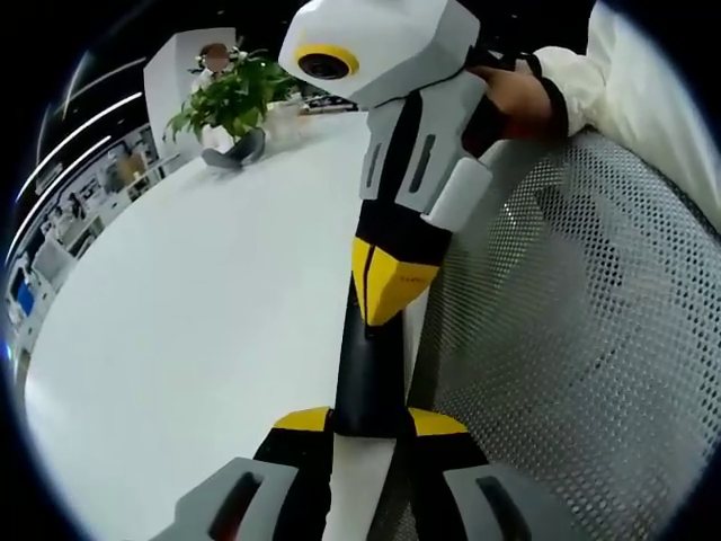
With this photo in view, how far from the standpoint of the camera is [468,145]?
73 mm

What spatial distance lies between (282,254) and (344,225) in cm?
7.3

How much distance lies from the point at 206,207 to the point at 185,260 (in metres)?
0.15

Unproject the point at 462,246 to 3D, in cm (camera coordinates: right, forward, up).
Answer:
(7.1, 17.7, 3.4)

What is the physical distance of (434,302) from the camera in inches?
6.86

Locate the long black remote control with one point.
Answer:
(366, 378)

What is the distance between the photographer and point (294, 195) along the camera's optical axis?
1.024ft

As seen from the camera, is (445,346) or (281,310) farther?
(281,310)

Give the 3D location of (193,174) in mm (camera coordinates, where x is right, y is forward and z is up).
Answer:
(-574, 532, 366)

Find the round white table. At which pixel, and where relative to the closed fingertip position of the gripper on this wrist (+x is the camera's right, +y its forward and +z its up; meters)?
(193, 304), offset (-0.168, 0.055, 0.035)

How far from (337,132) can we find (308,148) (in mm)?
202

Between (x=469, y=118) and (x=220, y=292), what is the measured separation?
0.23 metres

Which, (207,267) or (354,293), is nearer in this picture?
(354,293)

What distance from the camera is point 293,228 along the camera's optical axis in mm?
252

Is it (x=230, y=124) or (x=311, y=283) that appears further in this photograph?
(x=230, y=124)

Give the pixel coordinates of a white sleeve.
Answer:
[637, 79]

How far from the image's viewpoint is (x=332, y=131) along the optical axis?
0.66 m

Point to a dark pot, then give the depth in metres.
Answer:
(250,147), 0.473 metres

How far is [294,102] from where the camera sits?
458 millimetres

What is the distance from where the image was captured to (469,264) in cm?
16.4

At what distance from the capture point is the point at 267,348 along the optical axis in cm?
15.2
